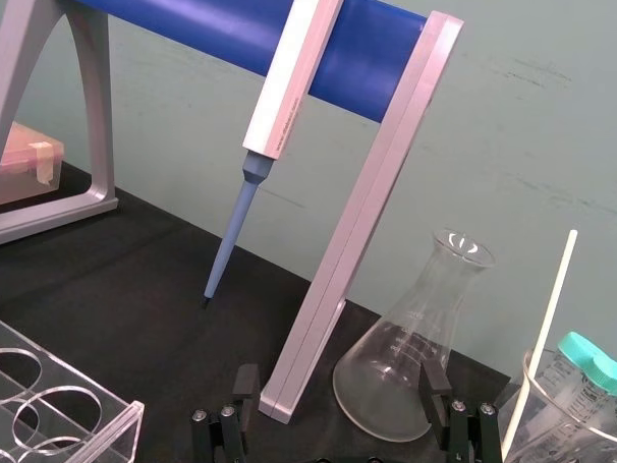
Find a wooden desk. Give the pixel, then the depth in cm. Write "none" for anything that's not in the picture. none
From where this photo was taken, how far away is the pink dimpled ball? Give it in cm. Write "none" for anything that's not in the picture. none
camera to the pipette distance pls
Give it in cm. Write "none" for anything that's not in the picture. That's 23.0 cm.
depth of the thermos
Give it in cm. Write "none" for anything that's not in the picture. none
